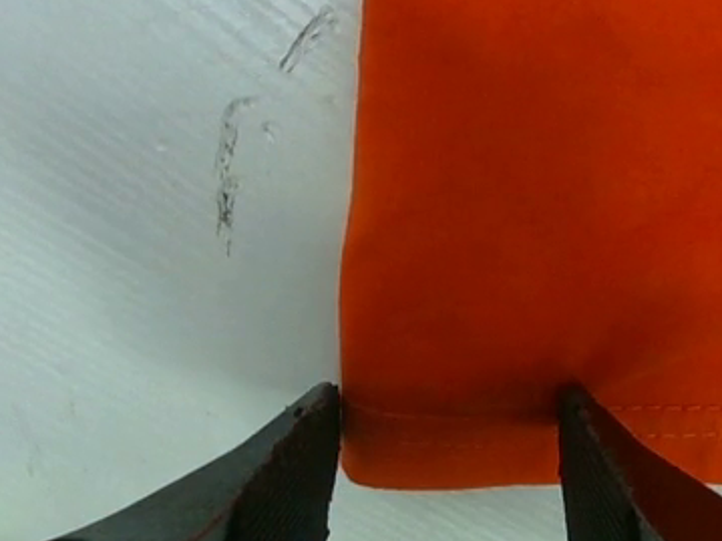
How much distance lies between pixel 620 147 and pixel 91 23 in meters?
0.083

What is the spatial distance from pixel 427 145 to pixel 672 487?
2.48 inches

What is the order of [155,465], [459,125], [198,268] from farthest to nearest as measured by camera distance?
[155,465] → [198,268] → [459,125]

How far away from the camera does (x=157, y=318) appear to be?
15.0cm

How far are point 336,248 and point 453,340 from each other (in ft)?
0.084

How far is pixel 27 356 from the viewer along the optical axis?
0.160m

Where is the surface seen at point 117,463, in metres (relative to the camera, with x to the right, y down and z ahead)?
(-0.049, 0.040, 0.169)

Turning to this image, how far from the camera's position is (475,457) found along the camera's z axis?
0.493ft

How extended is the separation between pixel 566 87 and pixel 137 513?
0.082m

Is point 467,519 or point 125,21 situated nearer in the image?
point 125,21

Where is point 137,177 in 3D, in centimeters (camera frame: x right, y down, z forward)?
(-3.6, -1.5, 13.9)

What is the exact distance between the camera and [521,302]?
13.2 cm

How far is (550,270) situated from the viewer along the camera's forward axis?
12.9 centimetres

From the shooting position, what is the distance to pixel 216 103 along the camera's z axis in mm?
130

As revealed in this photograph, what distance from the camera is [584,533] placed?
0.111m

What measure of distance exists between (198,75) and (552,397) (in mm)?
82

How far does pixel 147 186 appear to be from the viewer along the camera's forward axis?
5.47 inches

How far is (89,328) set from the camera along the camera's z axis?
154 millimetres

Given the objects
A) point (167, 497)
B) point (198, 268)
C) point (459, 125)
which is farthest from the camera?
point (198, 268)

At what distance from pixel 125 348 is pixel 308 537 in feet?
0.178

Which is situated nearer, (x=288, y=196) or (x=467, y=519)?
(x=288, y=196)

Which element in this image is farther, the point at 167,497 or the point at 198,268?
the point at 198,268

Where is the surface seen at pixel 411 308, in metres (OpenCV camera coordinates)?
(0.009, 0.007, 0.135)
